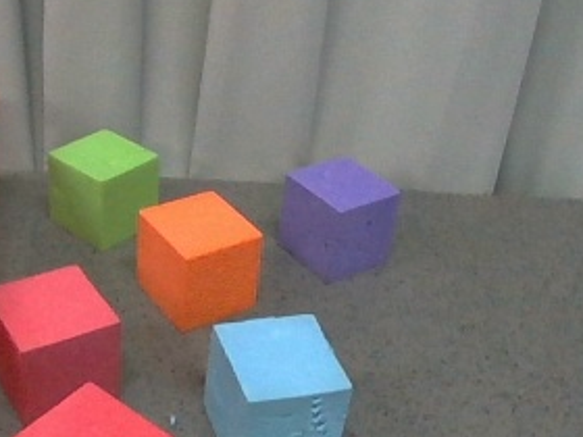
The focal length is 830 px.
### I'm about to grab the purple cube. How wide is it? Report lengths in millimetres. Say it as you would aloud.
eighty-four millimetres

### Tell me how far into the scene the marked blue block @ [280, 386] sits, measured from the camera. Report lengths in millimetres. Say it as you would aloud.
four hundred twenty-nine millimetres

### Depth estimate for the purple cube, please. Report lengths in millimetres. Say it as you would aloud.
five hundred seventy-nine millimetres

